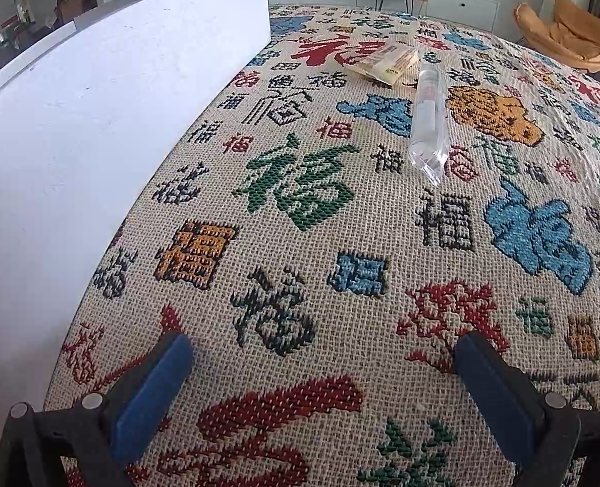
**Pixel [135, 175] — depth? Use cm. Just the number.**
15.3

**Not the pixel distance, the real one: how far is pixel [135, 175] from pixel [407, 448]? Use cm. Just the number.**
18.1

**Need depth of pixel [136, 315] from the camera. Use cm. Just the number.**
11.9

